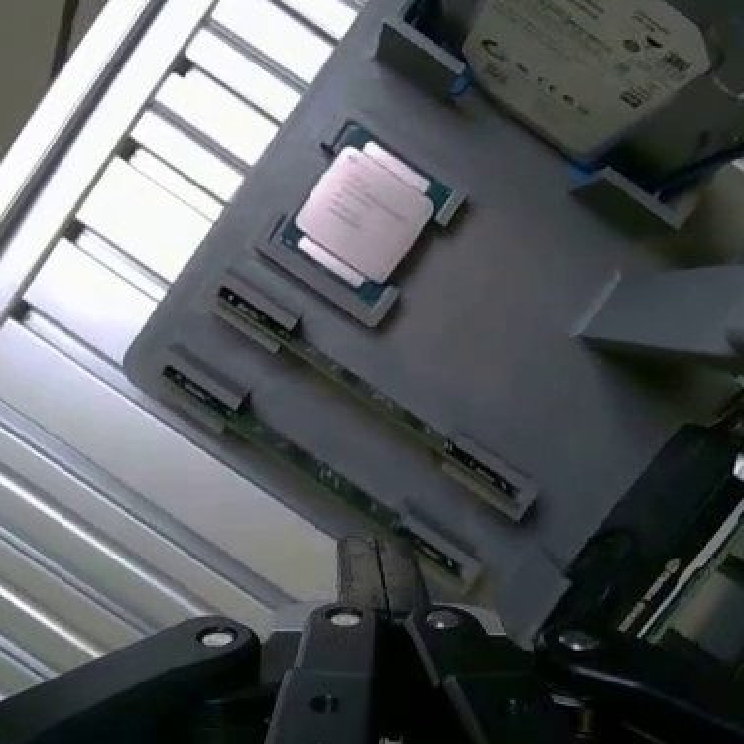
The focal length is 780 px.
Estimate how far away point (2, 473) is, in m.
0.329
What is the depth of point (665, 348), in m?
0.231
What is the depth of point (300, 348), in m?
0.293
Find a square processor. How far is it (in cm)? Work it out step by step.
Location: (366, 213)
Opposite edges: (320, 179), (414, 241)
Span in the image = √((414 - 320)² + (241 - 179)²) = 113 px
Actual span ≈ 4.3 cm
Distance from the camera = focal length × actual span / span in the image = 780 × 4.3 / 113 = 29.7 cm
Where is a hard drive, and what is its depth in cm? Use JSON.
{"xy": [675, 10], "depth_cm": 18.6}
